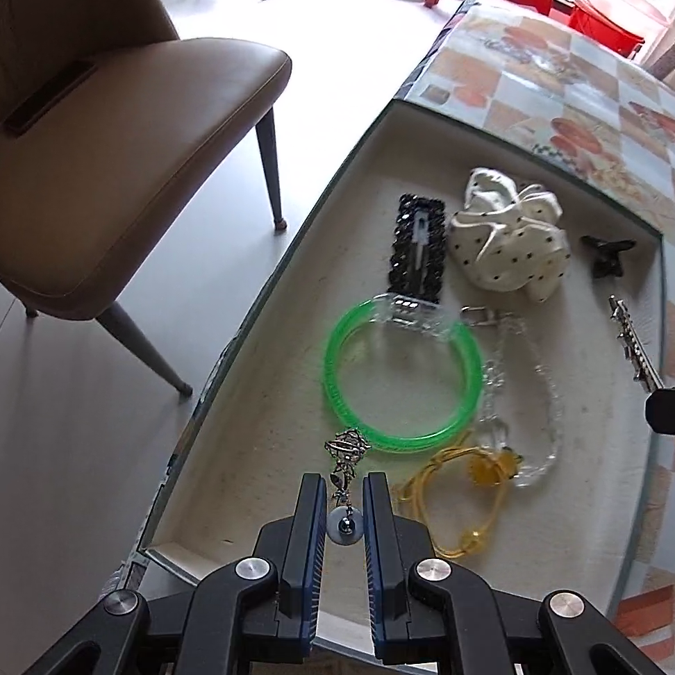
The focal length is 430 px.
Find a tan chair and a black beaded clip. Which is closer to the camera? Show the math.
Tan chair: pixel (48, 110), depth ≈ 42.3 cm
Black beaded clip: pixel (413, 245), depth ≈ 22.7 cm
Compare the depths: 22.7 < 42.3
Answer: black beaded clip
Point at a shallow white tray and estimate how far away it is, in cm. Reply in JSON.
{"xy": [229, 498], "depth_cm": 18.7}
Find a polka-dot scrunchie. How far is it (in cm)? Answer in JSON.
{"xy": [507, 234], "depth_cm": 20.8}
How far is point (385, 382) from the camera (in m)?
0.209
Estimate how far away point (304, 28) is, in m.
1.180
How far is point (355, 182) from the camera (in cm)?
23.5
